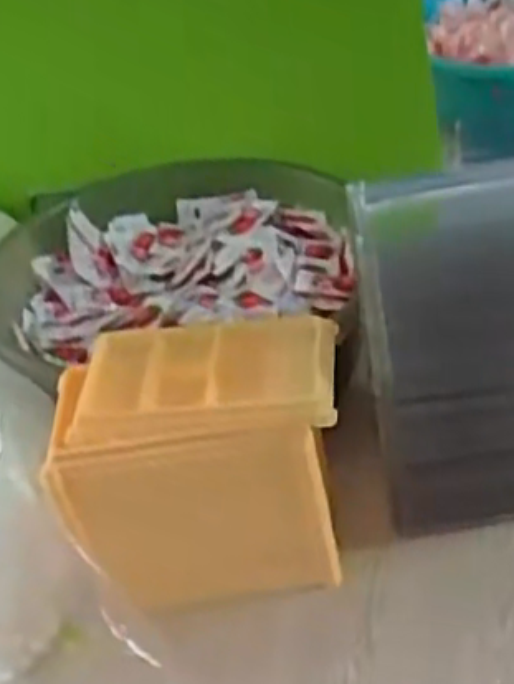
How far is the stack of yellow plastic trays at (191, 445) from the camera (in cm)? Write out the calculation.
Edges: (41, 472), (324, 472)
Actual size ≈ 16.3 cm
Size in pixels = 324 - 41 = 283 px
Focal length ≈ 960 px
Depth = focal length * actual size / size in pixels = 960 * 16.3 / 283 = 55.3 cm
